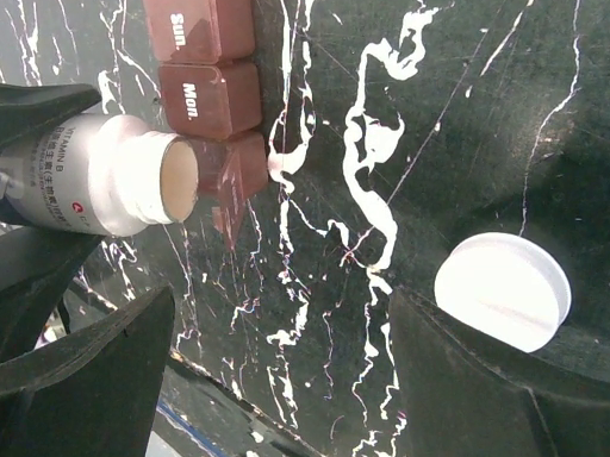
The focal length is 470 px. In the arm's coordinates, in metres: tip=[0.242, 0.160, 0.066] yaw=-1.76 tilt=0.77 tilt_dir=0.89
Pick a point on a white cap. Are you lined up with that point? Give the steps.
White cap: at (499, 282)
Spot straight below the gripper: (369, 232)
Error right in the image: about 0.054 m
Error up in the image: about 0.007 m (measured in the arm's xy plane; from this camera angle, the point appears below the landing spot)
Image right, in the arm's axes = (cos(yaw), sin(yaw)) = (cos(-1.76), sin(-1.76)) = (-0.188, -0.982)
Image up, in the arm's axes = (-sin(yaw), cos(yaw)) = (0.982, -0.188)
Move = error right * image right + error up * image up = 0.054 * (-0.188, -0.982) + 0.007 * (0.982, -0.188) = (-0.003, -0.054) m
Goal = tip + move = (0.242, 0.160) + (-0.003, -0.054) = (0.239, 0.106) m
Length of the move = sqrt((-0.003)^2 + (-0.054)^2) = 0.054 m
Lined up (within 0.02 m)? 0.054 >= 0.02, so no
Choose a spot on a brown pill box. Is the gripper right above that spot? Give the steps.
Brown pill box: at (200, 18)
Spot straight below the gripper: (369, 232)
Error right in the image: about -0.062 m
Error up in the image: about 0.075 m
Image right, in the arm's axes = (cos(yaw), sin(yaw)) = (cos(-1.76), sin(-1.76)) = (-0.188, -0.982)
Image up, in the arm's axes = (-sin(yaw), cos(yaw)) = (0.982, -0.188)
Move = error right * image right + error up * image up = -0.062 * (-0.188, -0.982) + 0.075 * (0.982, -0.188) = (0.085, 0.047) m
Goal = tip + move = (0.242, 0.160) + (0.085, 0.047) = (0.327, 0.207) m
Length of the move = sqrt(0.085^2 + 0.047^2) = 0.097 m
Lined up (within 0.02 m)? 0.097 >= 0.02, so no
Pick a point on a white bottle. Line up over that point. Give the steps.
White bottle: at (105, 175)
Spot straight below the gripper: (369, 232)
Error right in the image: about -0.076 m
Error up in the image: about 0.023 m
Image right, in the arm's axes = (cos(yaw), sin(yaw)) = (cos(-1.76), sin(-1.76)) = (-0.188, -0.982)
Image up, in the arm's axes = (-sin(yaw), cos(yaw)) = (0.982, -0.188)
Move = error right * image right + error up * image up = -0.076 * (-0.188, -0.982) + 0.023 * (0.982, -0.188) = (0.037, 0.070) m
Goal = tip + move = (0.242, 0.160) + (0.037, 0.070) = (0.279, 0.230) m
Length of the move = sqrt(0.037^2 + 0.070^2) = 0.079 m
Lined up already (within 0.02 m)? 0.079 >= 0.02, so no
